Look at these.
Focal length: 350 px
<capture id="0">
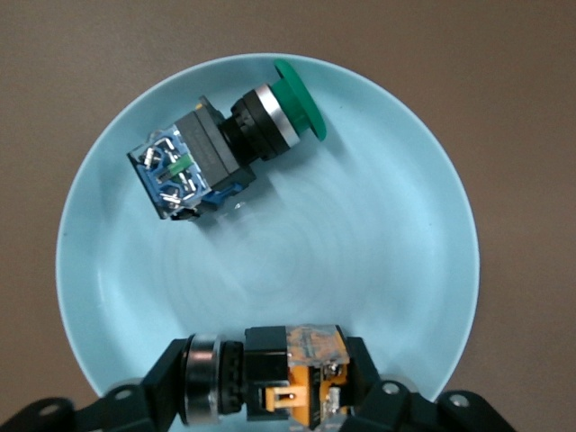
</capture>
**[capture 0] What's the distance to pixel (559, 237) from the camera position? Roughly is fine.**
0.16 metres.

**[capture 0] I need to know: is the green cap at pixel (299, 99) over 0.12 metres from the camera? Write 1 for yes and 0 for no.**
1

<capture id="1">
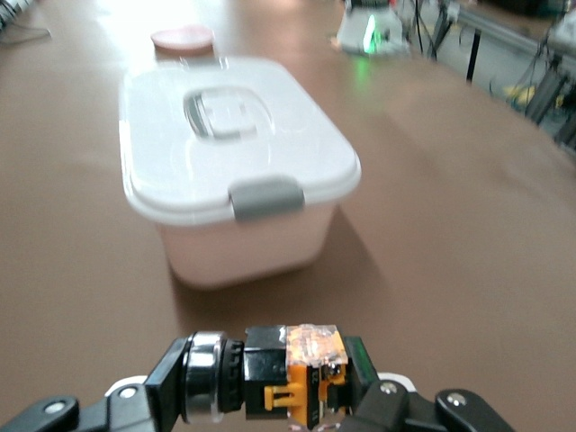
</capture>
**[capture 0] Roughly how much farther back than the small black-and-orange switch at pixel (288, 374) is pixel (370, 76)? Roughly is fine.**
0.04 metres.

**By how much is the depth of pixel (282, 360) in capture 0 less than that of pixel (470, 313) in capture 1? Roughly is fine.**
0.29 metres.

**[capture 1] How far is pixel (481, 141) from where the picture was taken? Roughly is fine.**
0.73 metres.

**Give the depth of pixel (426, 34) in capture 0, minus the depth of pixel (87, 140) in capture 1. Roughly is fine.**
-0.46 metres.

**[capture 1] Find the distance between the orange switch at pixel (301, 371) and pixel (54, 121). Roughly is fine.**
0.75 metres.

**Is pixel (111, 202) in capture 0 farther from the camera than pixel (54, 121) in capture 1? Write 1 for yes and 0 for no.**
0

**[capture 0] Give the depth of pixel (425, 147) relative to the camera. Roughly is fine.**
0.15 metres.

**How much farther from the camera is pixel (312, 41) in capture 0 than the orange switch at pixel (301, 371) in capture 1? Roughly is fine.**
0.05 metres.

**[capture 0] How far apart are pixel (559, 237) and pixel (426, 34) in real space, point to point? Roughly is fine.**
0.11 metres.

